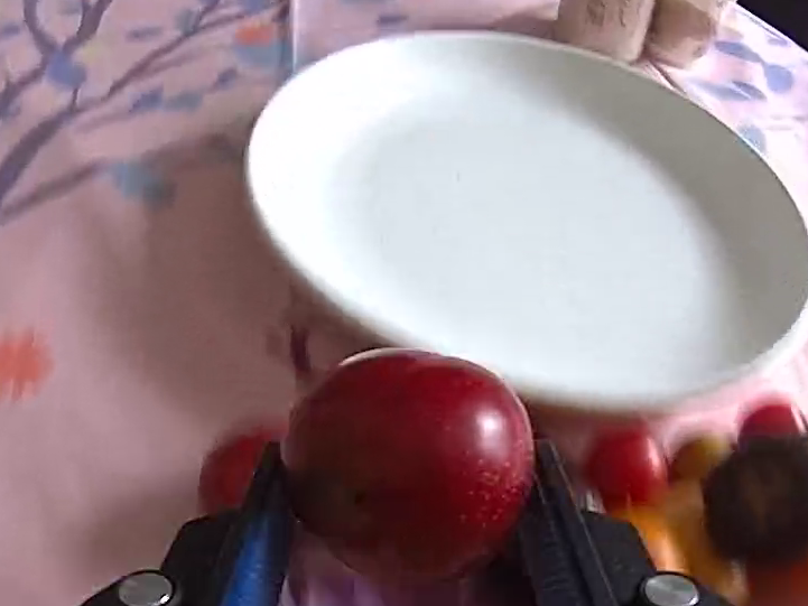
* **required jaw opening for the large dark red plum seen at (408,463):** 1.5 in
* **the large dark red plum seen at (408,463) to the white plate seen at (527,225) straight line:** 8.8 in
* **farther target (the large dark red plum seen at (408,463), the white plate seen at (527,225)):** the white plate
